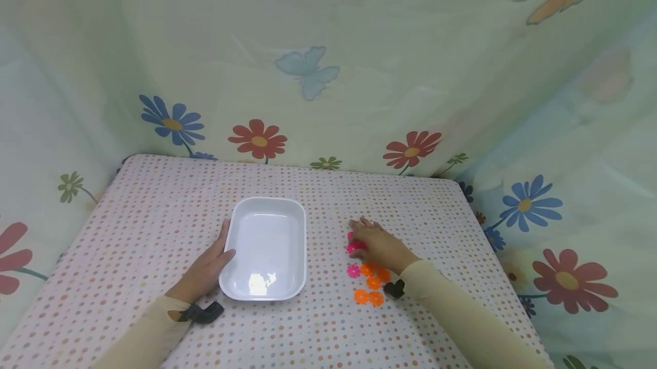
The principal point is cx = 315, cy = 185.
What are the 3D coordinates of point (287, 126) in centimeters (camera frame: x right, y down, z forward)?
(-6.8, -16.2, 60.1)

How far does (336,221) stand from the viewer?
0.648 metres

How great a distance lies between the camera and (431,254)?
62.5 cm

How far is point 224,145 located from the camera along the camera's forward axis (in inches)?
26.19

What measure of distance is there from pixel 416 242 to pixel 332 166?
0.337 metres

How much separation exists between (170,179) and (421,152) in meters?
0.698

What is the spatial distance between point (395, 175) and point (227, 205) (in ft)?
1.709

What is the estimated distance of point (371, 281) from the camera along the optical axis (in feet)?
1.814

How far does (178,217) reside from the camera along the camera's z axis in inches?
23.11

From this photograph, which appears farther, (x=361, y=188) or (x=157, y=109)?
(x=361, y=188)

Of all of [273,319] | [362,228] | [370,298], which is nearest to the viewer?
[273,319]

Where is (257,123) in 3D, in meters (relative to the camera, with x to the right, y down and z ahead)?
(-0.141, -0.168, 0.596)

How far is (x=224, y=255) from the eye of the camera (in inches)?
18.59

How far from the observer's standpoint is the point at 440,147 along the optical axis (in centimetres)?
71.9

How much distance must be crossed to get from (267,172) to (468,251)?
60.1 cm

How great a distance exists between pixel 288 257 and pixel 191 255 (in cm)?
21.2

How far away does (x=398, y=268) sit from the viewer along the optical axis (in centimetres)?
49.1

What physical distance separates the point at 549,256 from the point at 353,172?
0.538 metres

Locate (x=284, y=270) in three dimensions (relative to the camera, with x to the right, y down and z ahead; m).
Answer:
(-0.068, 0.208, 0.539)

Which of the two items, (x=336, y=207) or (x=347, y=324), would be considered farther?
(x=336, y=207)

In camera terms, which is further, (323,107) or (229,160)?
(229,160)

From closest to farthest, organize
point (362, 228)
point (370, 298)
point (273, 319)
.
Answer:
point (273, 319) → point (370, 298) → point (362, 228)

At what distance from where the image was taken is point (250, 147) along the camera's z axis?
678mm
